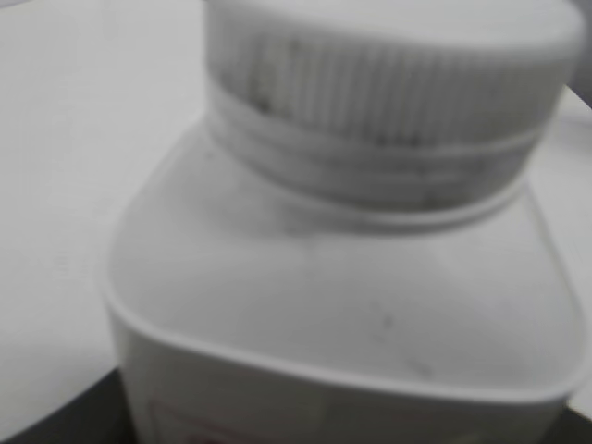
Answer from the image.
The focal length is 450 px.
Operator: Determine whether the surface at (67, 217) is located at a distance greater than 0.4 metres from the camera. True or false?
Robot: False.
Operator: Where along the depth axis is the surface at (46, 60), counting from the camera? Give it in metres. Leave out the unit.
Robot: 0.337
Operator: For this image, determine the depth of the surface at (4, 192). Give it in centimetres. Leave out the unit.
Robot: 20.3
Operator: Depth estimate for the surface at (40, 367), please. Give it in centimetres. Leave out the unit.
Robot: 13.5
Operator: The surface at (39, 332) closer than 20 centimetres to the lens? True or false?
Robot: True.
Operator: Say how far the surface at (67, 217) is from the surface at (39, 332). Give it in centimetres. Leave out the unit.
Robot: 6.2
